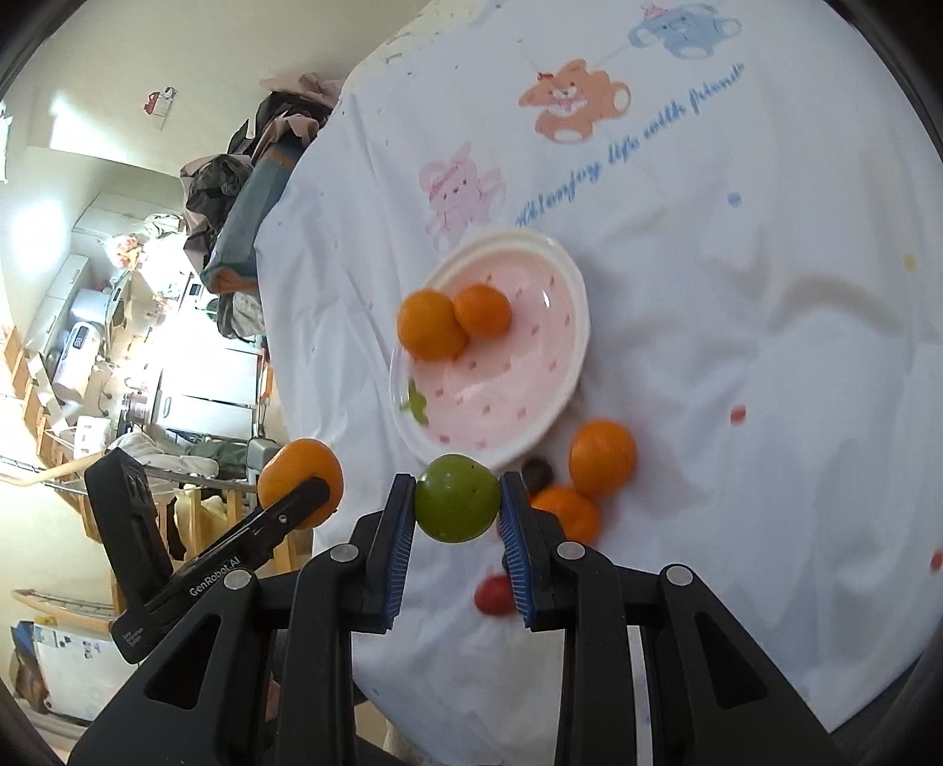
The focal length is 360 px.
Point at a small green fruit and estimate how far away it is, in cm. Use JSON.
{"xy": [457, 498], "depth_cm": 11.5}
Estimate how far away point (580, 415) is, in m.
0.223
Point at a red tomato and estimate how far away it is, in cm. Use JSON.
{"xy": [494, 596], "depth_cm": 20.6}
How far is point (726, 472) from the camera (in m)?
0.145
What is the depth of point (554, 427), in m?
0.234
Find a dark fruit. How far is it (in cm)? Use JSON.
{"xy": [538, 472], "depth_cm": 22.8}
